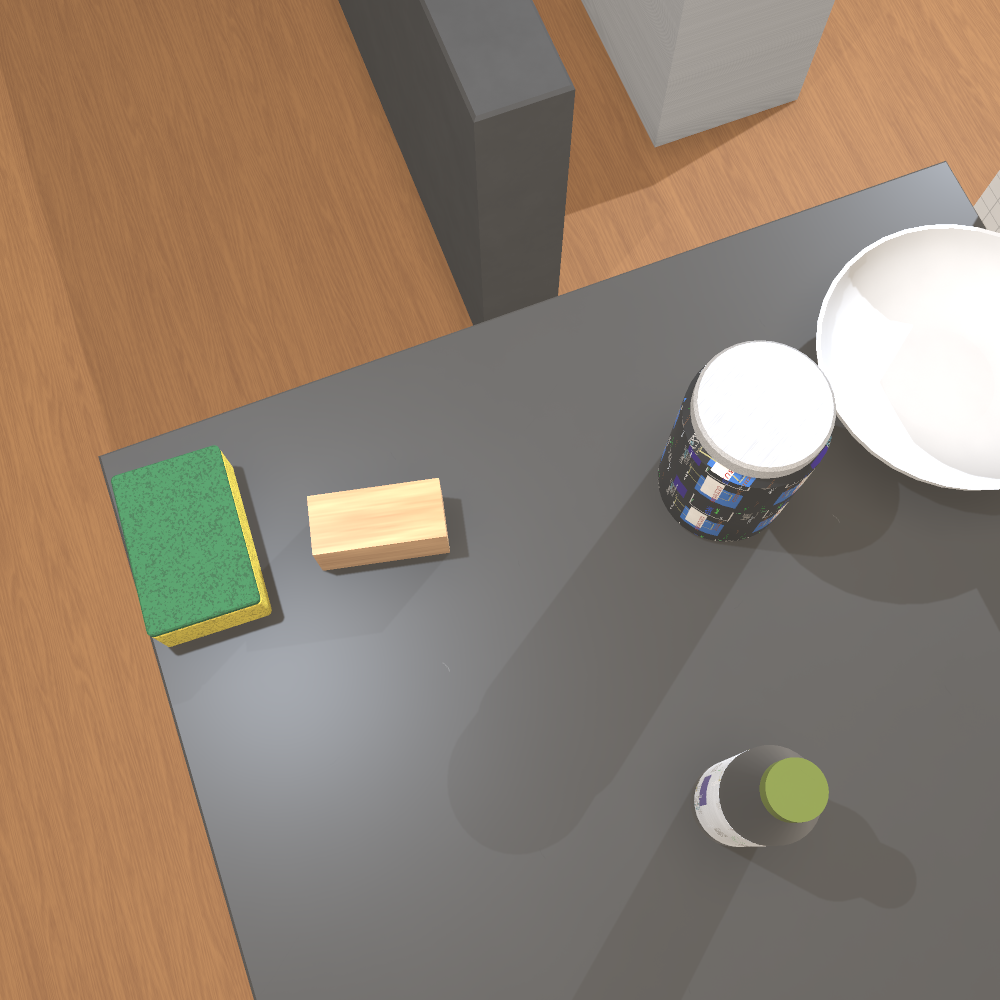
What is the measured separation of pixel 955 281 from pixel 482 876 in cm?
51.3

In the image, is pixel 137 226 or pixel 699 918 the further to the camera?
pixel 137 226

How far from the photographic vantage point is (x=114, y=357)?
1.689 metres

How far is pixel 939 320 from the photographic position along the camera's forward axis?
30.32 inches

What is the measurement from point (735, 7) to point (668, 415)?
3.362ft

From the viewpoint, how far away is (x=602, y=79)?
183.6cm

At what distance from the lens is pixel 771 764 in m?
0.546

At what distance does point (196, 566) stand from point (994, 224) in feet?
2.323

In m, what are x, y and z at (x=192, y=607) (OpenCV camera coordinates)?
(-0.189, 0.066, 0.676)

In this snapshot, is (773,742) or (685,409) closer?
(685,409)

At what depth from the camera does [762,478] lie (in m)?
0.612

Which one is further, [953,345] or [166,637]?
[953,345]

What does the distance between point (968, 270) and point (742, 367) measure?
0.254 metres

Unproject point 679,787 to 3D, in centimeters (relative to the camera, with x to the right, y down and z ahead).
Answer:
(11.1, 17.8, 68.0)

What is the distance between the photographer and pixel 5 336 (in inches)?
66.99

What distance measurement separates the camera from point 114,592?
1.576 m

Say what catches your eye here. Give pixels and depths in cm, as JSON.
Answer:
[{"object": "bowl", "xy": [920, 353], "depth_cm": 76.3}, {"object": "sponge", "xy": [190, 546], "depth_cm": 68.8}]

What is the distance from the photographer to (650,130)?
1.781 meters
